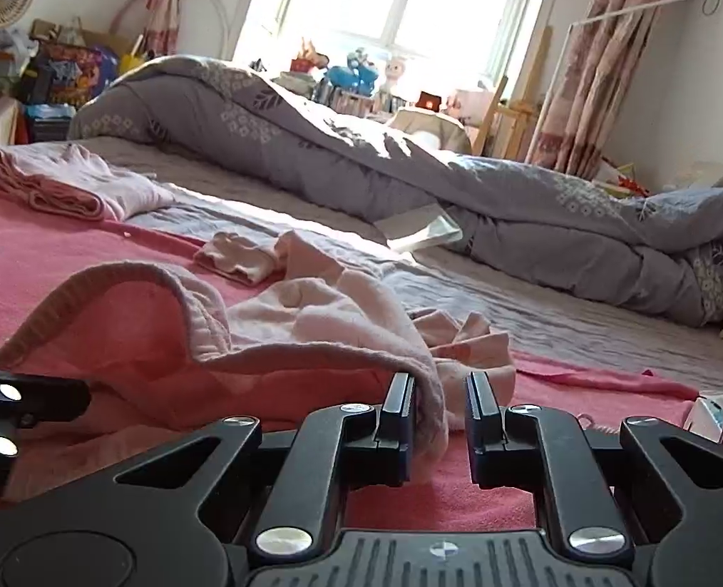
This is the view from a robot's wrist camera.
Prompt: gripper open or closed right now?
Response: Open, with a gap between the jaws

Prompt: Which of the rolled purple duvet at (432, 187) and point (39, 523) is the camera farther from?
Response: The rolled purple duvet at (432, 187).

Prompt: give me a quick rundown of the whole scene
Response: It's a sunlit bedroom seen from just above a bed, with black gripper jaws in the foreground next to a crumpled light pink garment on a brighter pink cloth. A folded pink item sits at the left and a greyish-purple patterned duvet is bunched up across the back of the bed. Behind it are a window with toys and other clutter in front, and patterned curtains.

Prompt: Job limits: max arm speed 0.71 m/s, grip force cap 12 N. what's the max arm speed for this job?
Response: 0.71 m/s

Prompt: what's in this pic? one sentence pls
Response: A black two-jaw gripper is over a bed with pink clothing or fabric on it, with a bunched-up duvet and a bright window behind.

